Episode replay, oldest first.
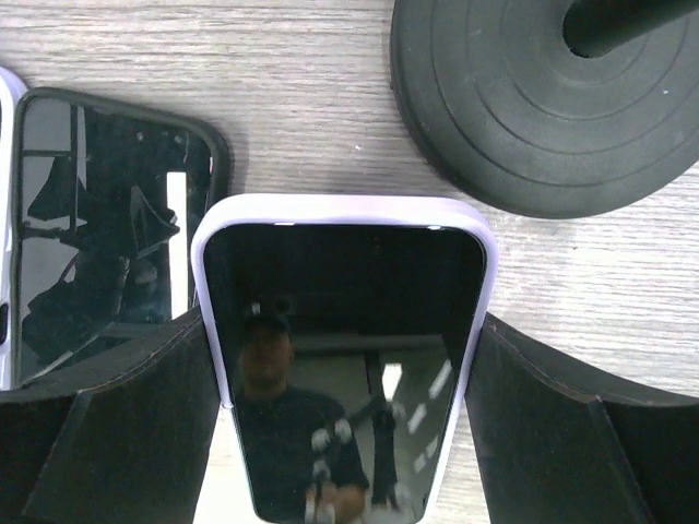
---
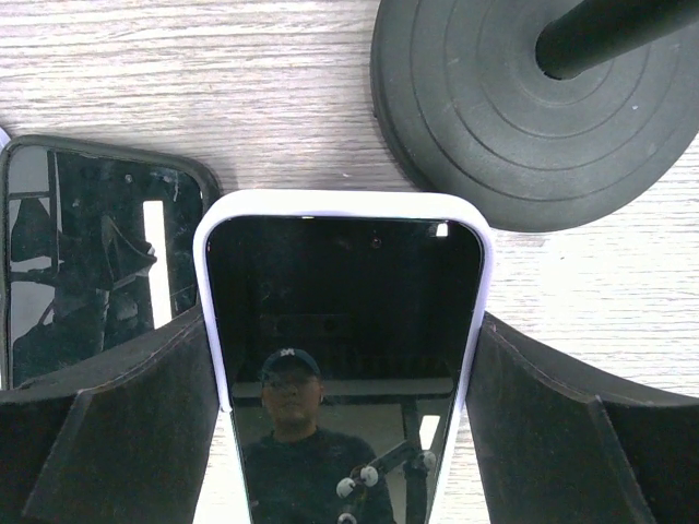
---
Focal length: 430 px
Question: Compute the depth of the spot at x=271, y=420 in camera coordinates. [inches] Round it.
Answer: The estimated depth of the spot at x=271, y=420 from the camera is 5 inches.

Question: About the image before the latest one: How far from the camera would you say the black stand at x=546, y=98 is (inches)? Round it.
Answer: Seen from the camera, the black stand at x=546, y=98 lies at a depth of 5 inches.

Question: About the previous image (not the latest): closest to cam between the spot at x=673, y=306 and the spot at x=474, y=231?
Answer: Between the spot at x=673, y=306 and the spot at x=474, y=231, the one closer to the camera is the spot at x=474, y=231.

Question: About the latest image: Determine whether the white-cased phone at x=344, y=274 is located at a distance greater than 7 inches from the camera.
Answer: no

